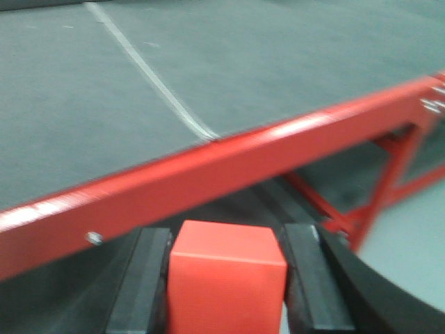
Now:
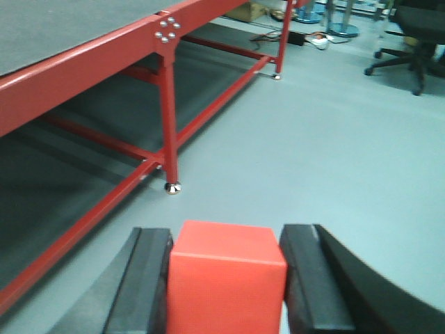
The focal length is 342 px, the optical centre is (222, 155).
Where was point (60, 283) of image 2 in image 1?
hidden
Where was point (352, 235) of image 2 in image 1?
[429, 283]
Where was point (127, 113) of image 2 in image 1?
hidden
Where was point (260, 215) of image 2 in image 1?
hidden
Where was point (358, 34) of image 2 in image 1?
out of view
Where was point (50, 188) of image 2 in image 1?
hidden
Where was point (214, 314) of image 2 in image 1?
moved
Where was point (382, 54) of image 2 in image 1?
out of view
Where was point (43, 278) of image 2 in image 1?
hidden
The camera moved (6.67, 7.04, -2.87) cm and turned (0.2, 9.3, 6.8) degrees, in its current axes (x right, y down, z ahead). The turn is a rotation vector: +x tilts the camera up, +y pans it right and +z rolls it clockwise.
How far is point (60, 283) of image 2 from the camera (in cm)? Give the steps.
Same point in image 1: hidden, so can't triangulate
Depth by eye ~ 121.9 cm
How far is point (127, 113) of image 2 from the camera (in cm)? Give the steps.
Same point in image 1: hidden, so can't triangulate
Depth by eye ~ 207.6 cm
